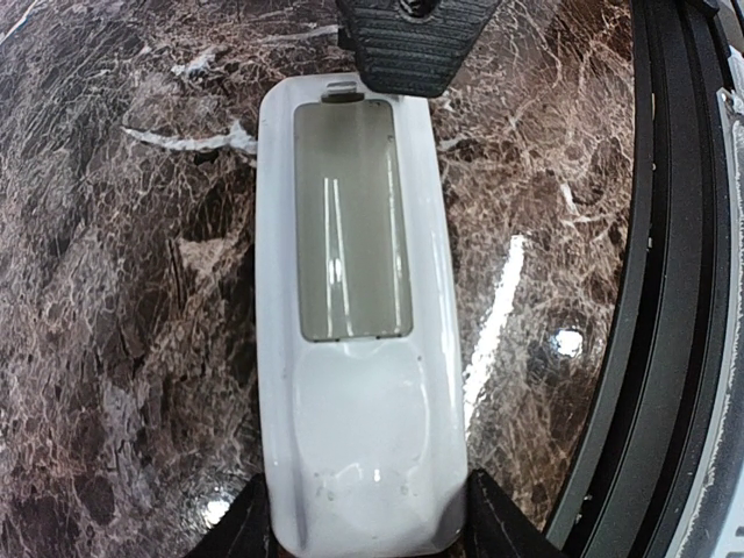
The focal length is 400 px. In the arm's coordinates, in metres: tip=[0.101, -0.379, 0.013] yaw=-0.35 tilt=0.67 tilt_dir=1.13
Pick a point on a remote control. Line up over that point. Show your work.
Remote control: at (350, 442)
Going straight down, the gripper lands at: (371, 492)
Gap right in the image ≈ -0.005 m
Gap up in the image ≈ 0.016 m
Image right, in the arm's axes = (cos(yaw), sin(yaw)) = (cos(-0.35), sin(-0.35)) = (0.939, -0.343)
Image up, in the arm's axes = (-sin(yaw), cos(yaw)) = (0.343, 0.939)
Move = gap right × image right + gap up × image up = -0.005 × (0.939, -0.343) + 0.016 × (0.343, 0.939) = (0.001, 0.017) m
Target = tip + move = (0.101, -0.379) + (0.001, 0.017) = (0.102, -0.362) m
Length of the move = √(0.001² + 0.017²) = 0.017 m
Lined up before the move (within 0.02 m)? 0.017 < 0.02, so yes
